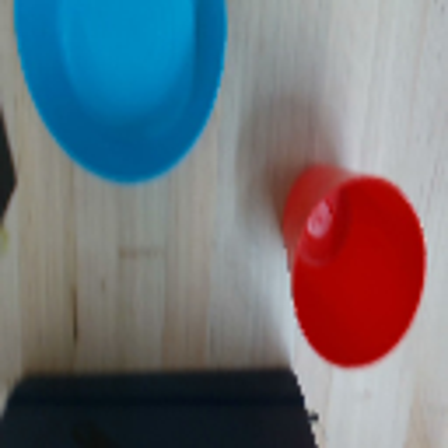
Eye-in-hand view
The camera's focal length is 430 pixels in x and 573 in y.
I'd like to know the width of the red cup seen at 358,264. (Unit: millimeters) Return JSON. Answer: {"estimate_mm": 78}
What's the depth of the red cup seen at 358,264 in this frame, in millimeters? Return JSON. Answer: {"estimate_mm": 272}
